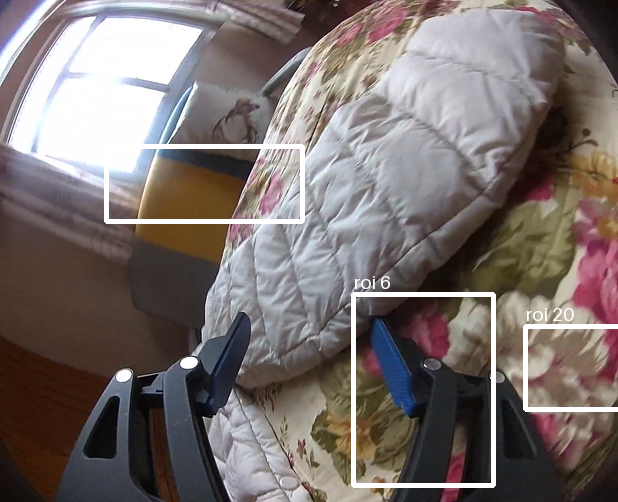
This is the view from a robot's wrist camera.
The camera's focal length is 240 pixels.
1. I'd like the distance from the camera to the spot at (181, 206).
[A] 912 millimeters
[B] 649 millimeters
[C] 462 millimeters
[A]
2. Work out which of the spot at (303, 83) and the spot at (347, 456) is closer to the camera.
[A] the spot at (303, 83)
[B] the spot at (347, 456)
[B]
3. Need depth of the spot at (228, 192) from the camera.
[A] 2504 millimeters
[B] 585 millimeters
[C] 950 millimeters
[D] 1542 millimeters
[C]
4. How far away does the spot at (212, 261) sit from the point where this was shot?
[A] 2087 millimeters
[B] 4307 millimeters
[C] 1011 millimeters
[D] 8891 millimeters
[C]
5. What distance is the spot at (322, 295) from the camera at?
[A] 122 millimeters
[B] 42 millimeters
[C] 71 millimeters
[A]
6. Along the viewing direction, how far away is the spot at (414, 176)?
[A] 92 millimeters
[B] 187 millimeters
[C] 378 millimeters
[A]
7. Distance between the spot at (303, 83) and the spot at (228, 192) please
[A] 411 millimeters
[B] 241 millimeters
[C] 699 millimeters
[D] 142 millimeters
[C]
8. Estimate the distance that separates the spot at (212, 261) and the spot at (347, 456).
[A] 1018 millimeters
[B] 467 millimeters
[A]
